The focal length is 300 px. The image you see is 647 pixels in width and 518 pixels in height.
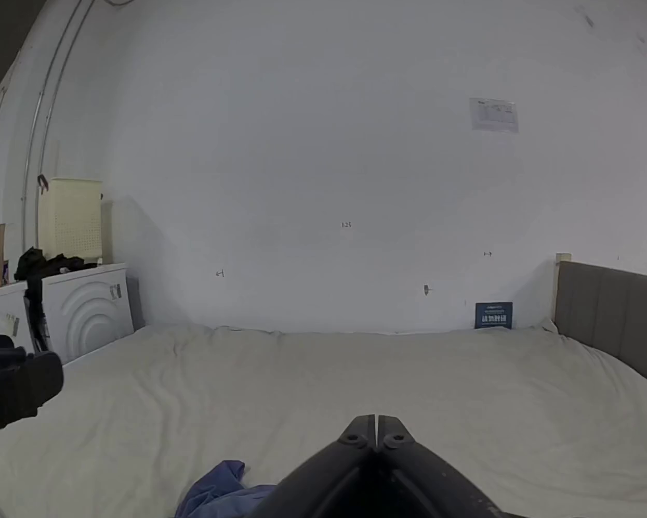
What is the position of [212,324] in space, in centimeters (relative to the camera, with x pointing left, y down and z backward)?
(58.5, 32.2, -146.1)

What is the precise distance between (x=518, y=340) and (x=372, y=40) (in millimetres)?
1488

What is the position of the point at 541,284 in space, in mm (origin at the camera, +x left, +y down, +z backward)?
(-959, 93, -1060)

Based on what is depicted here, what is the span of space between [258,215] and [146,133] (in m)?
0.99

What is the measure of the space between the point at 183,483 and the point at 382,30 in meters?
1.76

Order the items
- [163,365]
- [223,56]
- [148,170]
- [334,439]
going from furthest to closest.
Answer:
[148,170]
[223,56]
[163,365]
[334,439]

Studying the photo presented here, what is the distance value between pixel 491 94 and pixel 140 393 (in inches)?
68.20

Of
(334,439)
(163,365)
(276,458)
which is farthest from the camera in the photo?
(163,365)

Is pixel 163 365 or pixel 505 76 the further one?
pixel 505 76

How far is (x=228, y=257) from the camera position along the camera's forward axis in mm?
1414

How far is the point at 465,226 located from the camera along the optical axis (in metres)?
1.14

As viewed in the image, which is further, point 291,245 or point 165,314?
point 165,314

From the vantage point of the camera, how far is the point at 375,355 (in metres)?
0.94

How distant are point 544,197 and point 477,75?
0.65 m

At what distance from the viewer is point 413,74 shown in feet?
3.77

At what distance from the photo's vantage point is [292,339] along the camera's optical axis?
1154 mm

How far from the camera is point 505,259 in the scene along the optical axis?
3.615 ft

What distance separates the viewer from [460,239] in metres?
1.15

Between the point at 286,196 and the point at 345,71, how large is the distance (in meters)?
0.66

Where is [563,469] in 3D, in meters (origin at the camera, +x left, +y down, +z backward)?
(-0.384, 0.349, -0.284)

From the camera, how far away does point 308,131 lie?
1283 millimetres

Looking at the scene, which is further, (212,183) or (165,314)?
(165,314)

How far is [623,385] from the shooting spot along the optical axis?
404 mm
